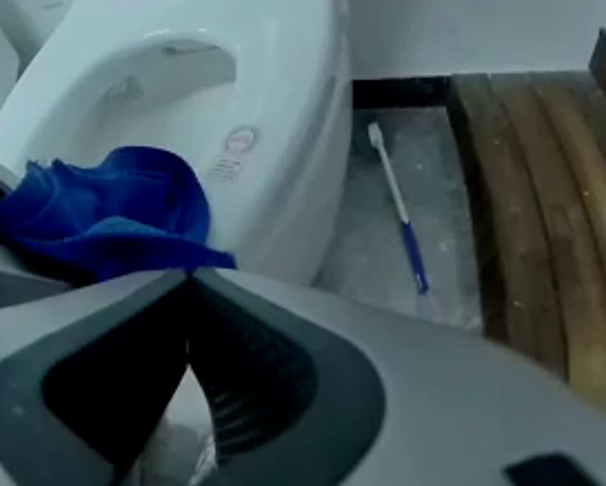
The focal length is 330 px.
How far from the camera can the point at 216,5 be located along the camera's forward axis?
30.3cm

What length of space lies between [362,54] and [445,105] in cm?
24.6

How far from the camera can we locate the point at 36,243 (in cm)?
11.7

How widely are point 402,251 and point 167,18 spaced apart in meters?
0.560

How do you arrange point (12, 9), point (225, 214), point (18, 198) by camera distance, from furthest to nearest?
point (12, 9) > point (225, 214) > point (18, 198)

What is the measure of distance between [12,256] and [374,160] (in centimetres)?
71.3

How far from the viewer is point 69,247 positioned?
0.121 m

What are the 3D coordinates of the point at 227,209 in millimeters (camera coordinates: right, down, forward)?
(-44, -19, 203)

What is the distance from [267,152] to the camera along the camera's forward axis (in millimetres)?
214

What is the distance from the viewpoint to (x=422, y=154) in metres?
0.745

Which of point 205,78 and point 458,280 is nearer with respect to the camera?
point 205,78

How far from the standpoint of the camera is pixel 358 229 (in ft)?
2.254

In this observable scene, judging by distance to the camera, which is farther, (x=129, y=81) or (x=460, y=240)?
(x=460, y=240)

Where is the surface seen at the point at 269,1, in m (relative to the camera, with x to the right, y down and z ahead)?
(-0.020, -0.242, 0.287)

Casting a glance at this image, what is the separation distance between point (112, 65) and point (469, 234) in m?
0.677

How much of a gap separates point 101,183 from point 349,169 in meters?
0.636

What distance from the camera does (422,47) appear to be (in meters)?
0.656

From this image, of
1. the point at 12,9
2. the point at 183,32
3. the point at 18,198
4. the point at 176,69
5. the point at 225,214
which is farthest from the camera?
the point at 12,9

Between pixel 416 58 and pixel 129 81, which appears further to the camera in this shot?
pixel 416 58

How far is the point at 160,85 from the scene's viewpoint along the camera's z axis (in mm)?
445

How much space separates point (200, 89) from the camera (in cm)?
45.7

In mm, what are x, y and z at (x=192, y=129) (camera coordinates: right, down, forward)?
(-164, -166, 474)

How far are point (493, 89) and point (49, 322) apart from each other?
0.840 meters
